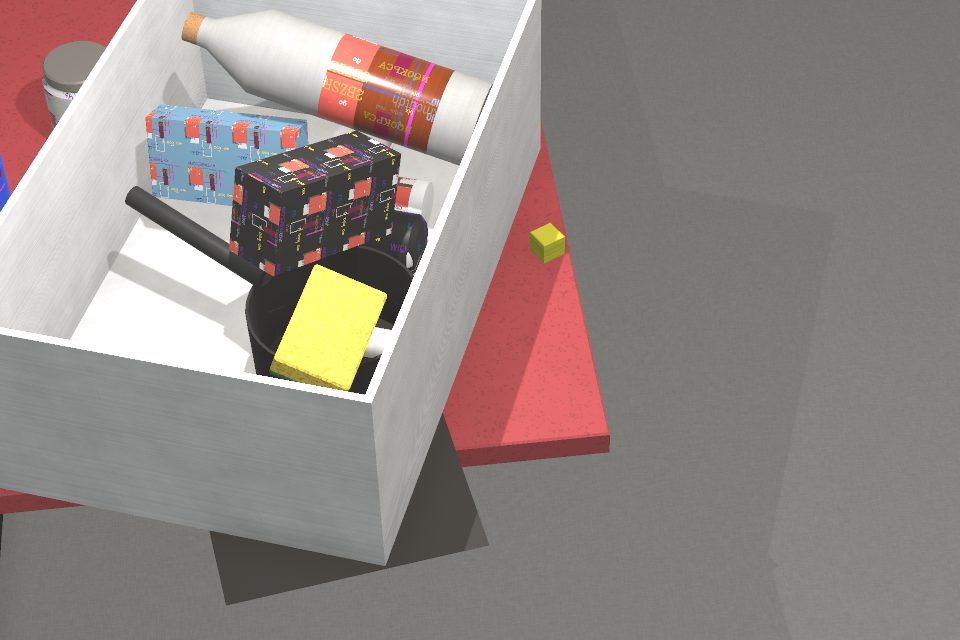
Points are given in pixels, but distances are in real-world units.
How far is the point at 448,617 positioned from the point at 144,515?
3.205 feet

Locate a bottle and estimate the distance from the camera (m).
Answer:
(345,79), 1.898 m

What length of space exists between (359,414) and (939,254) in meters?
1.820

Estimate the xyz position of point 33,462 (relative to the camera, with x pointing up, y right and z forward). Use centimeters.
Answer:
(-13.1, -41.2, 179.3)

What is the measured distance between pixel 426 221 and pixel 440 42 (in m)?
0.195

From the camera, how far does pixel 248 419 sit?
166.5 cm

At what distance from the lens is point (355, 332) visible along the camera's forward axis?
5.867ft

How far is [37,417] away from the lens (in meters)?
1.742

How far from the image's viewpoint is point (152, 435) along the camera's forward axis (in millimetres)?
1716

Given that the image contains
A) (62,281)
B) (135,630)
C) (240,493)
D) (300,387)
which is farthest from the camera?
(135,630)

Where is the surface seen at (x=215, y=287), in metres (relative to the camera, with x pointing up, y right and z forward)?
(0.034, -0.275, 2.017)

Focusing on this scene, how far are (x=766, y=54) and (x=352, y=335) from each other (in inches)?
78.30

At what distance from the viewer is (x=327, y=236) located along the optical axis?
1.875 metres

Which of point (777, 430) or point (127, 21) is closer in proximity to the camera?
point (127, 21)

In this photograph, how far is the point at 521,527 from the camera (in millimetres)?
2826

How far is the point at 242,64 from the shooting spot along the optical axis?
6.275 feet

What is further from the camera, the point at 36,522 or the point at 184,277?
the point at 36,522

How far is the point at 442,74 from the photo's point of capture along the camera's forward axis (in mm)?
1908
